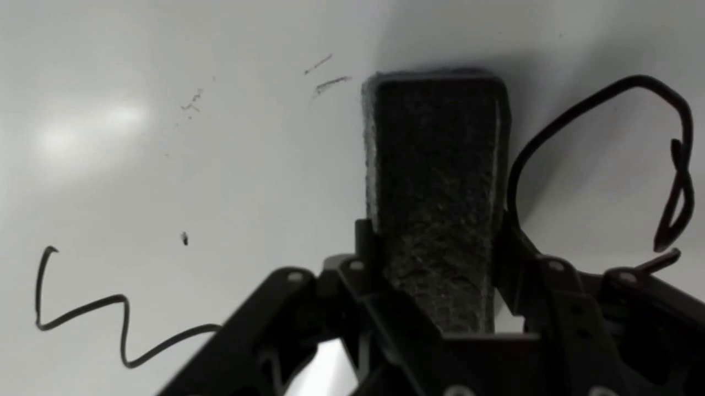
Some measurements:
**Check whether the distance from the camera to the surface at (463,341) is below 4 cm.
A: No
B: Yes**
A

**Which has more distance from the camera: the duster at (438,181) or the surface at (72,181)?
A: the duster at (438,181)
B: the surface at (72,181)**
B

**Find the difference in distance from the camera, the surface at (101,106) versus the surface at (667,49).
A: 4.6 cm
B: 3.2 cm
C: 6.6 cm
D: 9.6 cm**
B

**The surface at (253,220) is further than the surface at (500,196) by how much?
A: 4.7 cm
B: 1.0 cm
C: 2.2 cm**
A

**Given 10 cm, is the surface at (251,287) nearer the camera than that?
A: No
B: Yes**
A

